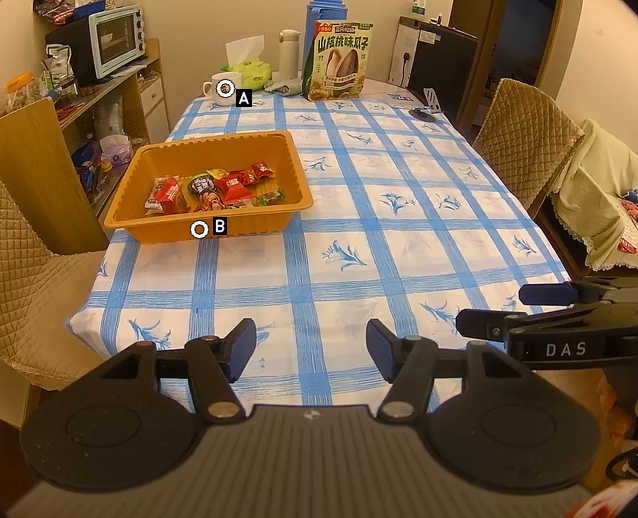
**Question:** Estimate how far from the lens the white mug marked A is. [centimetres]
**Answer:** 67.3 centimetres

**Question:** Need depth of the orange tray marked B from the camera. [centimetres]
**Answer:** 36.8 centimetres

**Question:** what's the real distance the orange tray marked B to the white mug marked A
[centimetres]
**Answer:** 51.0 centimetres

